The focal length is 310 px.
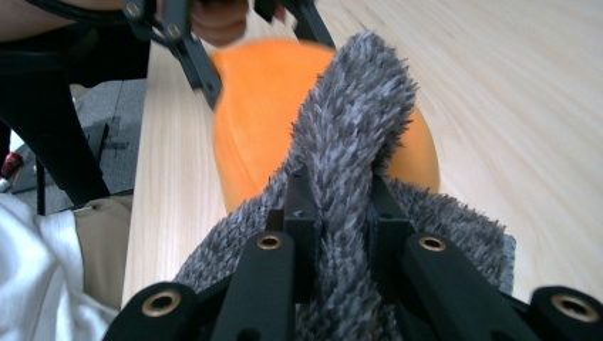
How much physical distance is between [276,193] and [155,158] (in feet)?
0.673

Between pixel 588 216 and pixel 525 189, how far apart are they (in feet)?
0.117

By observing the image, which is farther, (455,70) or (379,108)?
(455,70)

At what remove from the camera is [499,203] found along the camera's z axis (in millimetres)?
205

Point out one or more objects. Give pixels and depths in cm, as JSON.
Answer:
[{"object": "plush", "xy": [249, 107], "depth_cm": 13.0}, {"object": "cloth", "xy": [356, 128], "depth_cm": 8.4}]

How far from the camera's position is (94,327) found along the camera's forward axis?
247 millimetres

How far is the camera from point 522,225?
0.194m

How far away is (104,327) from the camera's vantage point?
24.9cm

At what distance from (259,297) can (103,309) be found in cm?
28.2

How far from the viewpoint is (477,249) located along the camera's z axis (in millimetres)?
89

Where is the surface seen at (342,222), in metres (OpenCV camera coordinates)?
(0.010, 0.013, 0.076)

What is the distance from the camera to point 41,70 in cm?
31.0

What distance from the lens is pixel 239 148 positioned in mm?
118

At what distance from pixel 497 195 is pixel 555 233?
0.038 m

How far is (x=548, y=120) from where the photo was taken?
0.251m

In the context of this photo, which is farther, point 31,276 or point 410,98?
point 31,276

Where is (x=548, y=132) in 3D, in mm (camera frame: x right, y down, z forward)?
(195, -30, 242)

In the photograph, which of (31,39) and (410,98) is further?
(31,39)
